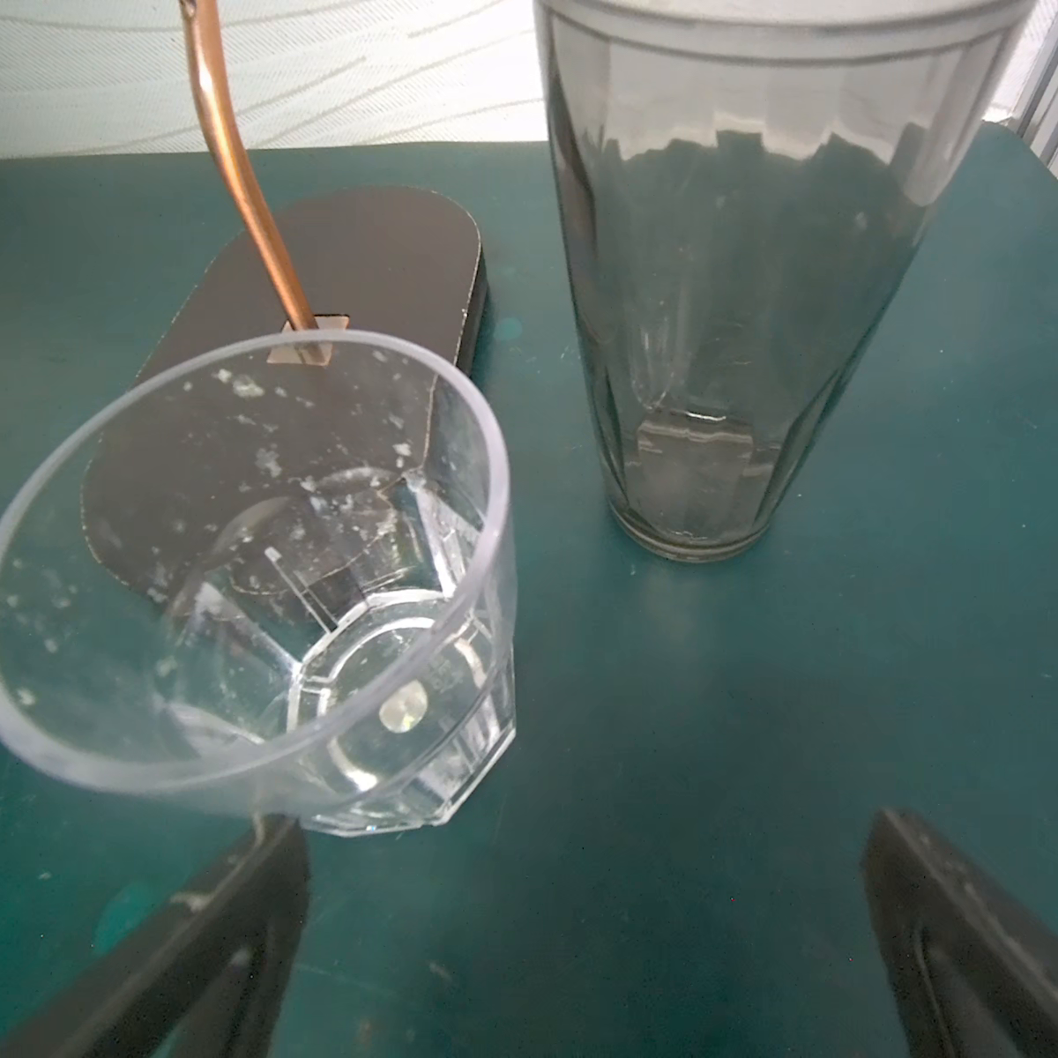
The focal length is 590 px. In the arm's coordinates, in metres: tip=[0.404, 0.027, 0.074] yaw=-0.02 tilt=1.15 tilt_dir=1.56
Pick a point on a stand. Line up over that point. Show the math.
Stand: pixel (351, 266)
Spot straight below the gripper: (589, 926)
Error right in the picture ≈ -0.103 m
Error up in the picture ≈ 0.225 m
Picture right, in the arm's axes = (cos(yaw), sin(yaw)) = (cos(-0.02), sin(-0.02)) = (1.000, -0.020)
Picture up, in the arm's axes = (-sin(yaw), cos(yaw)) = (0.020, 1.000)
Move = error right * picture right + error up * picture up = -0.103 * (1.000, -0.020) + 0.225 * (0.020, 1.000) = (-0.098, 0.227) m
New position = tip + move = (0.404, 0.027) + (-0.098, 0.227) = (0.306, 0.254) m
Distance to move = sqrt((-0.098)^2 + 0.227^2) = 0.247 m
Lined up before the move (within 0.02 m)? 0.247 >= 0.02, so no
